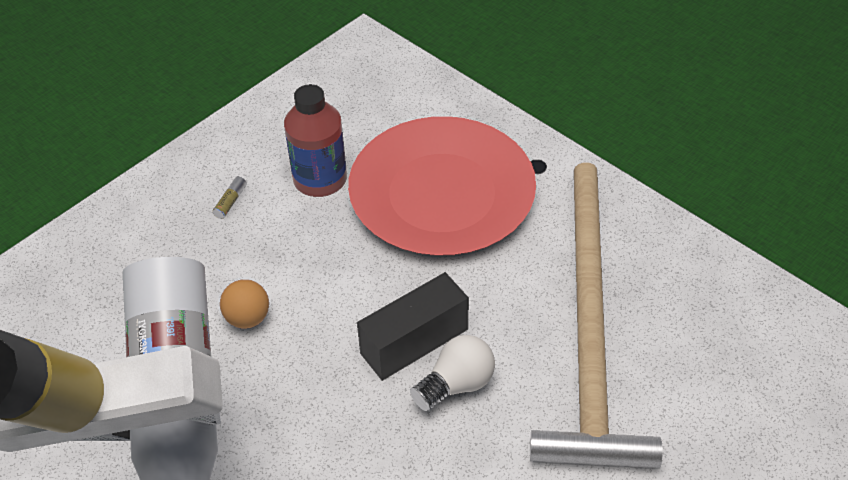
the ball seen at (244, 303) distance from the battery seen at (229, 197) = 163 millimeters
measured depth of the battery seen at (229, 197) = 1119 millimeters
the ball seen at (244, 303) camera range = 997 millimeters
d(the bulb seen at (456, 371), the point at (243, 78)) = 1406 millimeters
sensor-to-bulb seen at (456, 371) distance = 946 millimeters
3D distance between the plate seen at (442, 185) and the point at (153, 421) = 533 millimeters
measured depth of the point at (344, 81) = 1249 millimeters
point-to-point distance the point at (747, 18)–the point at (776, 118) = 306 millimeters
